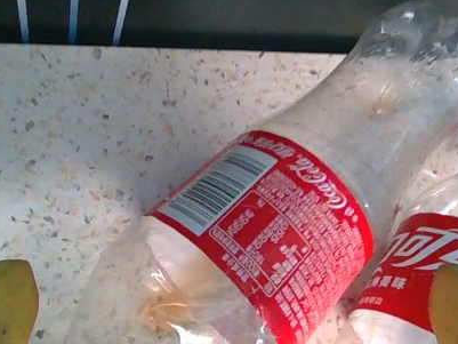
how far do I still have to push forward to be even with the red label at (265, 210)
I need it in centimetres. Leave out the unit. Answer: 3.1
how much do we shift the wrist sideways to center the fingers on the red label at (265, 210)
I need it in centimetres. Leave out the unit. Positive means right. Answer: 0.9
